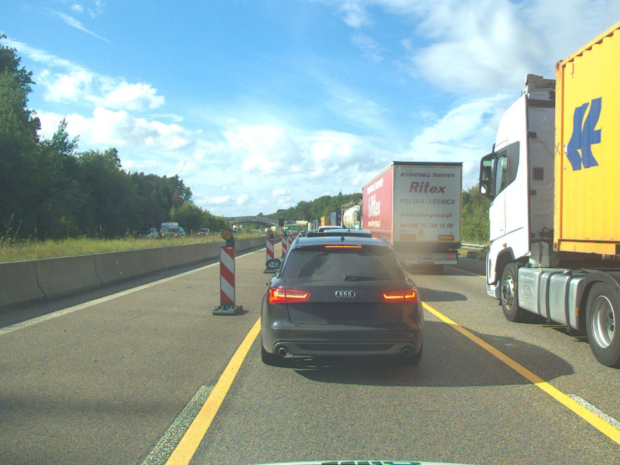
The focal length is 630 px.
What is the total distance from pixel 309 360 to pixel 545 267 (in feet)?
16.5

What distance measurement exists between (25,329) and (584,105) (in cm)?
860

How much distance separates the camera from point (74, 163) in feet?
255

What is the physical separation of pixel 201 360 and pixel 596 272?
5.62 meters

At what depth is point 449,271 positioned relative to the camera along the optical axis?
24.6 metres

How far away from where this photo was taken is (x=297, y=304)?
6442mm

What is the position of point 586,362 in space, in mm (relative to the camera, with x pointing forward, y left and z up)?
(7355, -3313, -1480)

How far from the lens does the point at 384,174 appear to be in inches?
1025

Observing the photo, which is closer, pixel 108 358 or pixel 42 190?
pixel 108 358

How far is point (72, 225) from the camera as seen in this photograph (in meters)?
72.0

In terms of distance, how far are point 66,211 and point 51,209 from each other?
150cm

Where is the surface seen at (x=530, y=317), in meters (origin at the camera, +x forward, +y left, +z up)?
(10.40, -3.72, -1.36)

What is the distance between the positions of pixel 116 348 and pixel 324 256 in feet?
11.3

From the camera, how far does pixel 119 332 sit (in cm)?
939

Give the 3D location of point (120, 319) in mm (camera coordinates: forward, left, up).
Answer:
(10795, 3207, -1408)

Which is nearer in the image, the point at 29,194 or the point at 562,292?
the point at 562,292

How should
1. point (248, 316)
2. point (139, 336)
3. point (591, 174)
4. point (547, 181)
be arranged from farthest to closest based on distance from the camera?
point (248, 316), point (547, 181), point (139, 336), point (591, 174)

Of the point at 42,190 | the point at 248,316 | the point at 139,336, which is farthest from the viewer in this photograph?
the point at 42,190

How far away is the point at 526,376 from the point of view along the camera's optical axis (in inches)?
258

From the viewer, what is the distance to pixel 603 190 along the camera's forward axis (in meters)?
7.49

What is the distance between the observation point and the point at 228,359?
7.44m

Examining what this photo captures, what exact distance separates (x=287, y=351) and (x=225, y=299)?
213 inches
